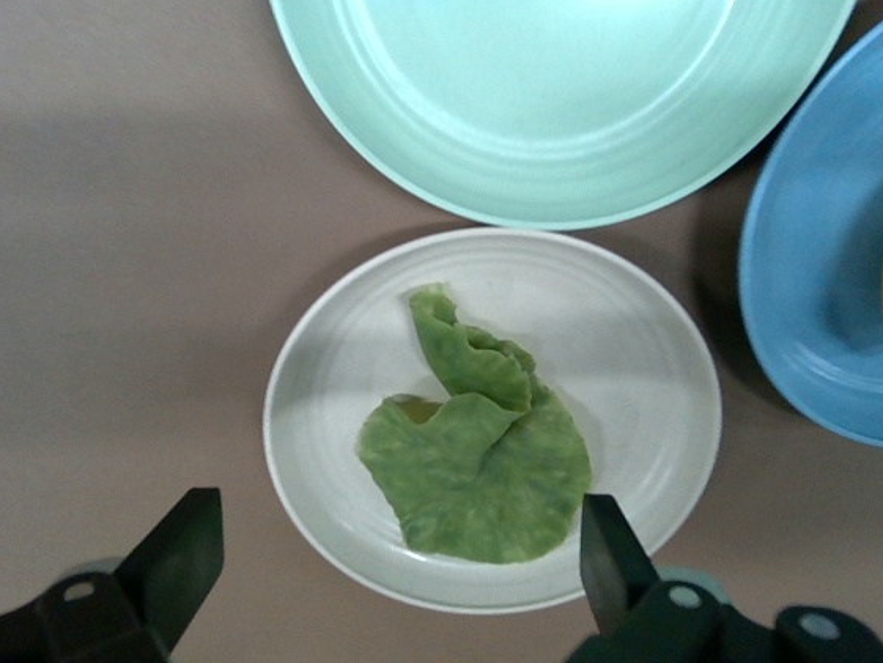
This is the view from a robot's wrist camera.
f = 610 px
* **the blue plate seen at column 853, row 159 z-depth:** 9 inches.
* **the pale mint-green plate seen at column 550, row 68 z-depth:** 9 inches.
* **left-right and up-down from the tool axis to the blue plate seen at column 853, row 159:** Right 7 inches, up 4 inches.
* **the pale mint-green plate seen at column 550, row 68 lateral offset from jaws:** Right 2 inches.
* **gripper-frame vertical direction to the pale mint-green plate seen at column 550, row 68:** Up.
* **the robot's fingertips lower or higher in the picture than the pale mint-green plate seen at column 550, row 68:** Lower.
